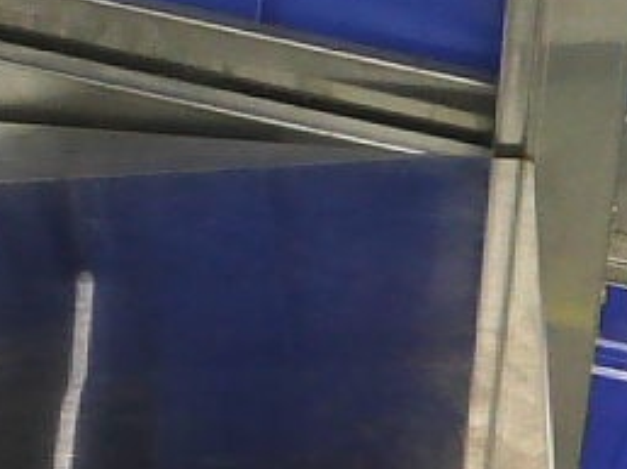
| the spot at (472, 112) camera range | 62.4 centimetres |
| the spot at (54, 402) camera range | 38.7 centimetres |
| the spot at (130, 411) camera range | 38.3 centimetres |
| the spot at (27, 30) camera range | 65.9 centimetres |
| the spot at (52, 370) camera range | 40.5 centimetres |
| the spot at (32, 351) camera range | 41.7 centimetres |
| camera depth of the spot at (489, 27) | 62.3 centimetres |
